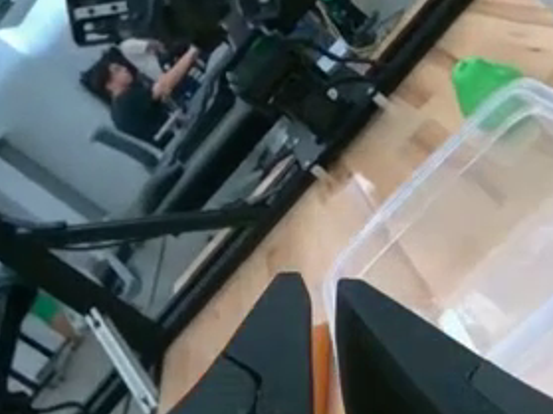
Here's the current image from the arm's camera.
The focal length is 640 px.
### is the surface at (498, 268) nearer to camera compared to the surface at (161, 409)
yep

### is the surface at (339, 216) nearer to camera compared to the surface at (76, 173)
yep

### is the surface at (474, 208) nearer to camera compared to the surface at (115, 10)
yep

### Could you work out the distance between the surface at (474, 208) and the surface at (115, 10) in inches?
14 in

